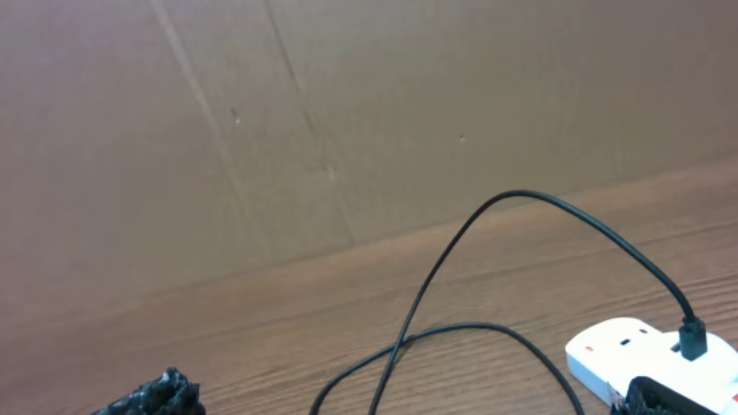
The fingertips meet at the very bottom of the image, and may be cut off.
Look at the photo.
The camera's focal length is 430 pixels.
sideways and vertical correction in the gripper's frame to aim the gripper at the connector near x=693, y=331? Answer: 147 mm right, 68 mm down
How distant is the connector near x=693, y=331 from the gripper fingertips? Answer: 199 mm
